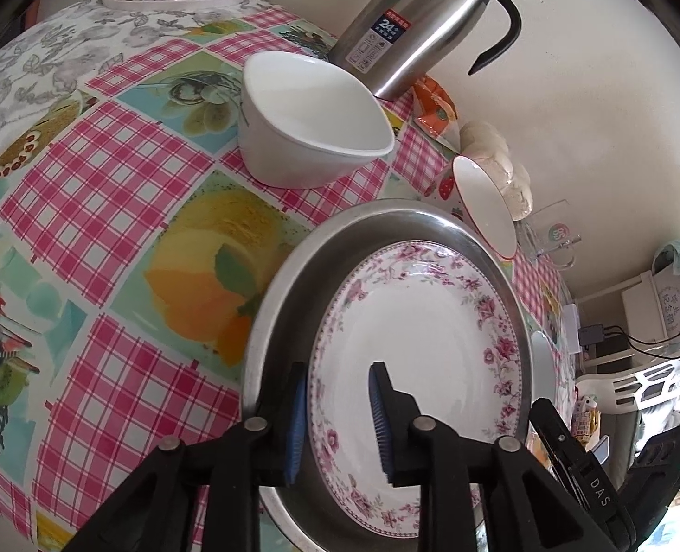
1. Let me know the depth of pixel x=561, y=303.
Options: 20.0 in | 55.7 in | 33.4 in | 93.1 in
20.0 in
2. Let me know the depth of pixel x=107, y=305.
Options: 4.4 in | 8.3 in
4.4 in
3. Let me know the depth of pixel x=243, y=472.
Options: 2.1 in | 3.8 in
2.1 in
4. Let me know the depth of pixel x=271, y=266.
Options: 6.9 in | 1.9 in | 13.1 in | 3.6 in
6.9 in
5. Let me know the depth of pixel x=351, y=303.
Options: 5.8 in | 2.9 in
5.8 in
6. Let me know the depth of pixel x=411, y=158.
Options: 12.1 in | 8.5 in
12.1 in
